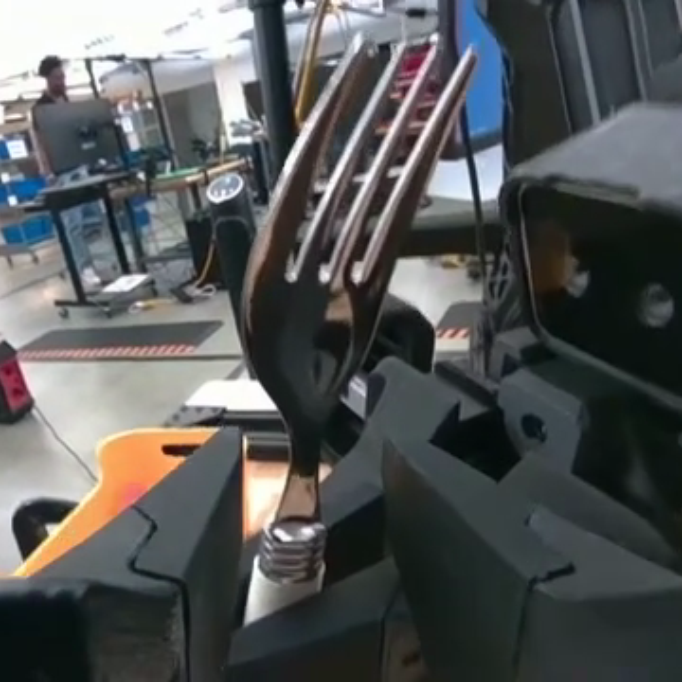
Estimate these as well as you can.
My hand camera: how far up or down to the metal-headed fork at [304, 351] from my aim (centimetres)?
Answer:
Up: 2 centimeters.
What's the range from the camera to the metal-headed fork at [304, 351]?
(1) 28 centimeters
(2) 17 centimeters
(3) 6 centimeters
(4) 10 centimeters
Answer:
(4) 10 centimeters
